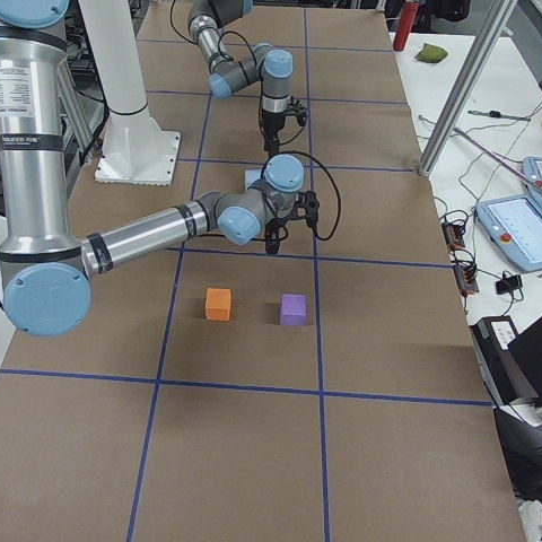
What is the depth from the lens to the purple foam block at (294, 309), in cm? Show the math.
True size: about 8.6 cm
Opposite edges: (294, 293), (294, 325)
Apparent size = 325 - 293 = 32 px
Focal length: about 420 px
Depth = focal length * true size / apparent size = 420 * 8.6 / 32 = 112.9 cm
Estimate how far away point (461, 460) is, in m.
0.917
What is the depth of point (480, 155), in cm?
165.0
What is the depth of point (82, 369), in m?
1.035
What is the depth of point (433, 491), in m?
0.883
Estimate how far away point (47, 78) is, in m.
0.572
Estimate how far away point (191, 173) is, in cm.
144.3
